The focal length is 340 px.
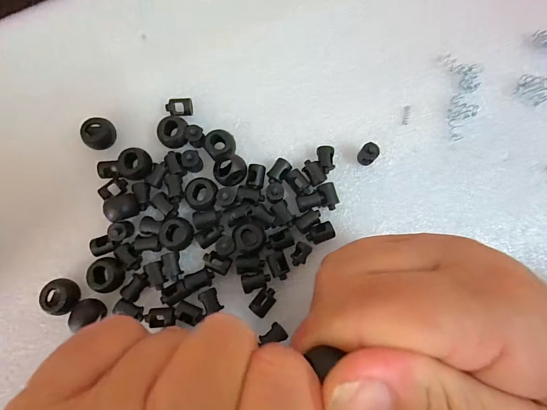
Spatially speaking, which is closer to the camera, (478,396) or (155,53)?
(478,396)

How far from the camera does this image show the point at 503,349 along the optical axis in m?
0.085

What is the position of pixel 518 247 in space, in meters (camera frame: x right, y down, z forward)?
(0.136, 0.024, 0.187)

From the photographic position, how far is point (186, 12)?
214 millimetres

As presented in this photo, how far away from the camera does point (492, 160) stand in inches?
7.70

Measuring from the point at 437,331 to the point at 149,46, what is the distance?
0.709ft

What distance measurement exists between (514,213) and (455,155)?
1.80 inches

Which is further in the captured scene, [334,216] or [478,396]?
[334,216]

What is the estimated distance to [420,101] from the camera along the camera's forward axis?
0.200m

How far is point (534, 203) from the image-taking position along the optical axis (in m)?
0.190

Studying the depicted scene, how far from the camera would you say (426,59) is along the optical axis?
0.203 meters

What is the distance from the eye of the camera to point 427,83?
0.660 feet

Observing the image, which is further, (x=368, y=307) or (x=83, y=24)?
(x=83, y=24)

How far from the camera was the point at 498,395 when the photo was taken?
3.47 inches

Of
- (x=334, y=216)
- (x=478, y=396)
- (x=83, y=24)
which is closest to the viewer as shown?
(x=478, y=396)

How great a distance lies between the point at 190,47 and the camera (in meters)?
0.210

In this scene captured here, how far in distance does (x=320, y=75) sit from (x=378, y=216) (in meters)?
0.091

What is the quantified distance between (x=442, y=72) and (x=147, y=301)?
21.3 centimetres

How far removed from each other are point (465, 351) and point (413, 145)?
135mm

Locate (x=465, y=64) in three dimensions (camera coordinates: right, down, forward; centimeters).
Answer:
(11.4, -8.4, 20.2)

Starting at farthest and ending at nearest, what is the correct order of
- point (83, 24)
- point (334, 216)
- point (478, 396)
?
point (83, 24) → point (334, 216) → point (478, 396)

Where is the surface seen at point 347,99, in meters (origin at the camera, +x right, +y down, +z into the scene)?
(0.044, -0.063, 0.202)

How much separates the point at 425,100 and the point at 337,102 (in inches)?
2.04
